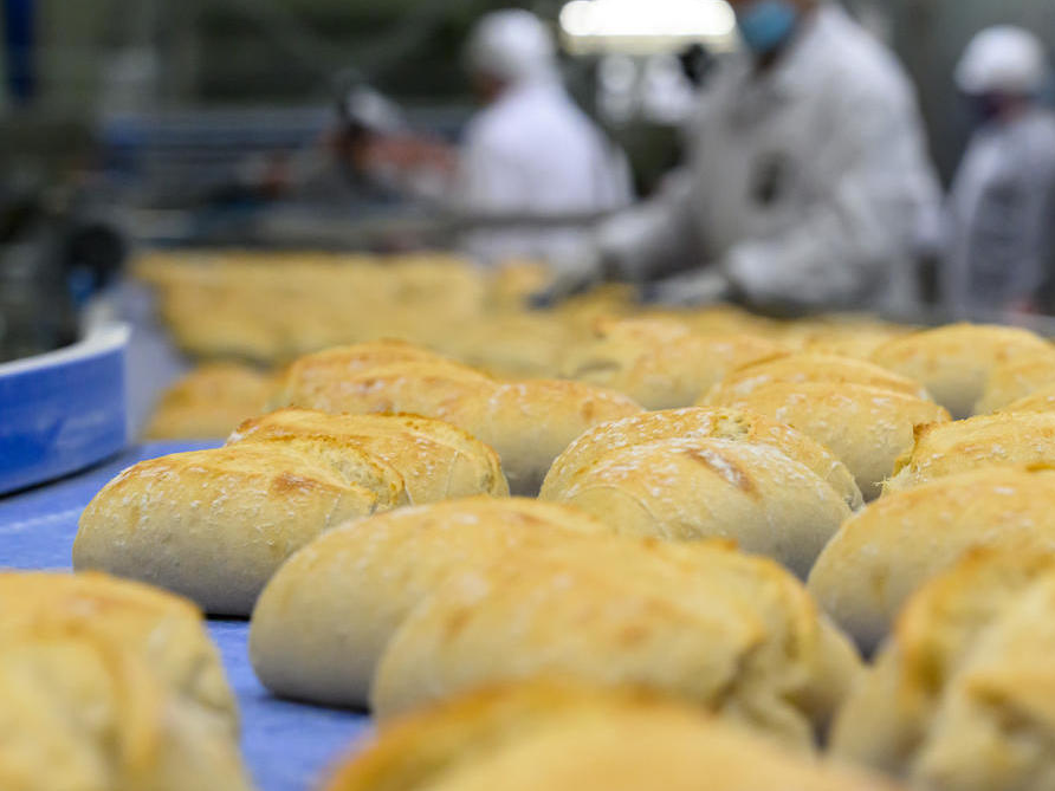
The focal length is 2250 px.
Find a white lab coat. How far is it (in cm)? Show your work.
Location: (797, 181)
Opposite edges: (633, 278), (914, 102)
Size in the image = √((914 − 633)² + (278 − 102)²) = 332 px
Physical size ≈ 63.3 cm
Depth = focal length × physical size / size in the image = 2250 × 63.3 / 332 = 429.0 cm
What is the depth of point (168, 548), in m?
2.185
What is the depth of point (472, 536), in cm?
206.1
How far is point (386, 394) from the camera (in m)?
2.432
